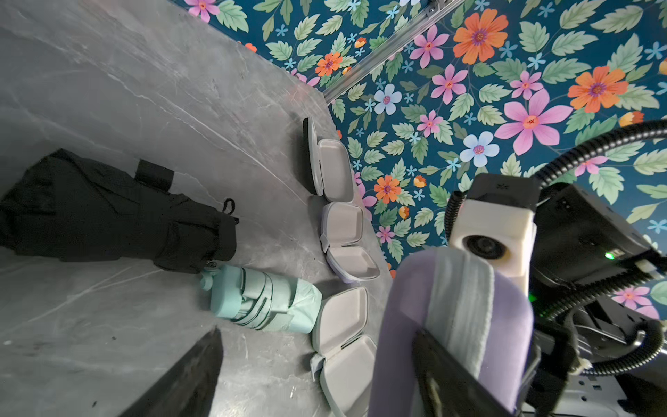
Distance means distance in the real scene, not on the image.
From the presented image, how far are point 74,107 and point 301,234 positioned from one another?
1.087 ft

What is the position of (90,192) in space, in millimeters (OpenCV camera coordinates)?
(-175, -13, 176)

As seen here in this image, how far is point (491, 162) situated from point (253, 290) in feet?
2.209

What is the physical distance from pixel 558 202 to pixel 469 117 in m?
0.586

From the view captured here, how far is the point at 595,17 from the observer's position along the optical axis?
0.507 metres

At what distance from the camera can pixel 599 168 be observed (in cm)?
52.5

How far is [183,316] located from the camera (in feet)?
0.800

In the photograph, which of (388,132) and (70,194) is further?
(388,132)

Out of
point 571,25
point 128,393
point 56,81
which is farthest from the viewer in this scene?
point 571,25

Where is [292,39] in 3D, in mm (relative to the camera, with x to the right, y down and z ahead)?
(-74, -392, 570)

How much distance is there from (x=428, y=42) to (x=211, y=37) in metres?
0.584

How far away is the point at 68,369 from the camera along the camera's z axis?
0.172 metres

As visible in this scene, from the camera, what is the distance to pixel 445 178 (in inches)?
27.01

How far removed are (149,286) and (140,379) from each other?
0.243ft

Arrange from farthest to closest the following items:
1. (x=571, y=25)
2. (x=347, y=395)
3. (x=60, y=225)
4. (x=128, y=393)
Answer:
(x=571, y=25), (x=347, y=395), (x=128, y=393), (x=60, y=225)

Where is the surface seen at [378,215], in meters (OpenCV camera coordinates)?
(0.192, 0.018, 0.807)

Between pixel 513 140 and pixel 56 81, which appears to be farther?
pixel 513 140

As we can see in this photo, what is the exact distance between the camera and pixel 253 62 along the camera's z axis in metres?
0.524

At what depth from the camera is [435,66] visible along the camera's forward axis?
667 mm

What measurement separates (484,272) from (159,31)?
47.6 centimetres

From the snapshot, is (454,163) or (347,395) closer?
(347,395)

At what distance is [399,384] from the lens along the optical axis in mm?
90

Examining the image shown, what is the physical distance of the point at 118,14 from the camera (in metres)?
0.299
